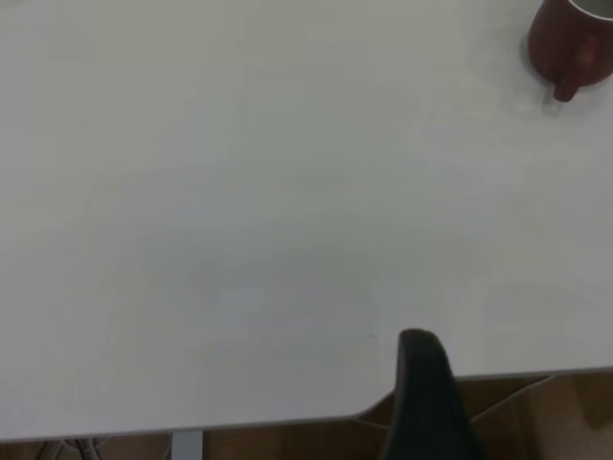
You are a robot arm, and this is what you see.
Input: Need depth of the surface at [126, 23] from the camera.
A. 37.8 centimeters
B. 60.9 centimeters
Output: B. 60.9 centimeters
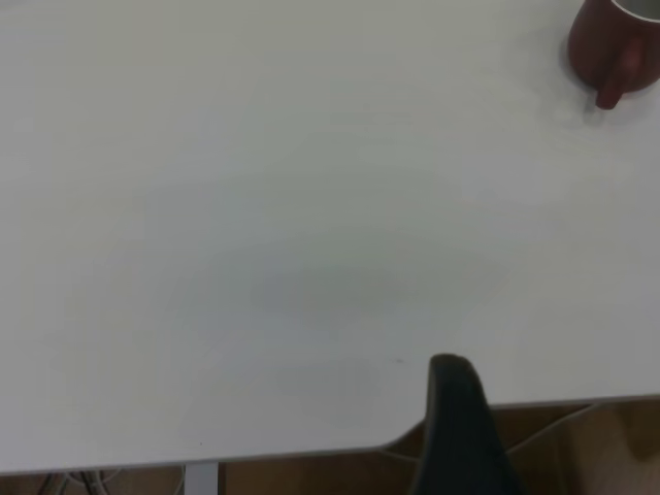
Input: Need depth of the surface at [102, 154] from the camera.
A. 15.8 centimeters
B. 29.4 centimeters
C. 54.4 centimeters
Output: C. 54.4 centimeters
